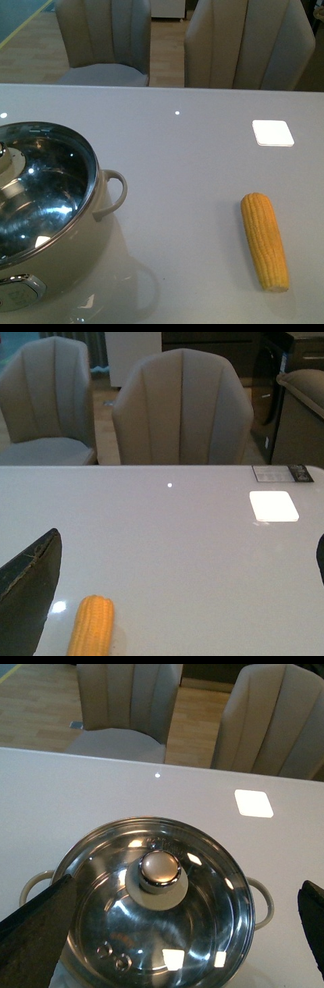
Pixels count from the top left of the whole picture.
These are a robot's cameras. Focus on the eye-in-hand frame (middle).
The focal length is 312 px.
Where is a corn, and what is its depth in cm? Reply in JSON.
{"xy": [90, 625], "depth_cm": 38.4}
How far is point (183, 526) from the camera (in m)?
0.635
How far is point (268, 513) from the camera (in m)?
0.667
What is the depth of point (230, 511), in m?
0.673
